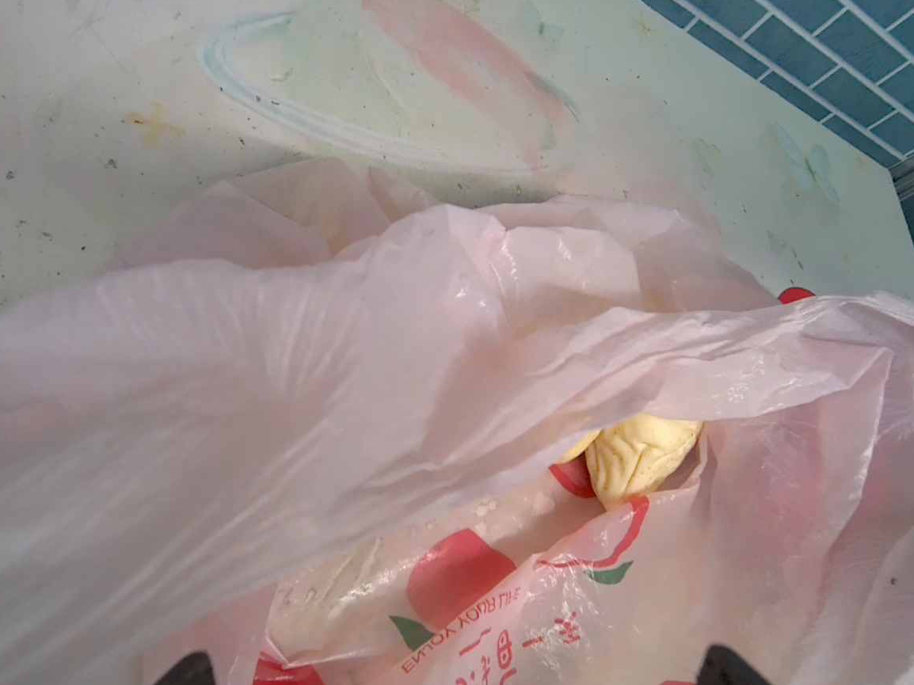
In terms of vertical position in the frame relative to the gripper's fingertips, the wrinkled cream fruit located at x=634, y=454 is further up.
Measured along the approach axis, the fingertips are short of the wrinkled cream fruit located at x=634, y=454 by 16.1 cm.
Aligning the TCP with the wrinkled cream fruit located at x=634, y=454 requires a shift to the right.
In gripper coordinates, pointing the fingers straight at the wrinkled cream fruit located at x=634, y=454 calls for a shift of 9.5 cm to the right and 7.2 cm down.
